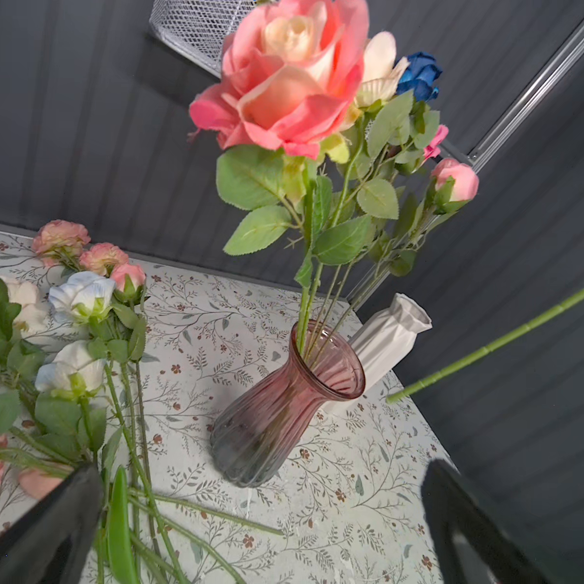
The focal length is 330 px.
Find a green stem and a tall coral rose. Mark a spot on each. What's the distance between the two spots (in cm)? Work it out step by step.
Green stem: at (188, 534), depth ≈ 36.4 cm
Tall coral rose: at (282, 98), depth ≈ 13.6 cm
Gap across the image ≈ 33.8 cm
Depth gap = 36.4 - 13.6 = 22.8 cm
Distance = sqrt(gap across the image^2 + depth gap^2) = sqrt(33.8^2 + 22.8^2) = 40.8 cm
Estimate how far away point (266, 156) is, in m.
0.19
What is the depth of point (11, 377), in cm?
35.8
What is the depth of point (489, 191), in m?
0.79
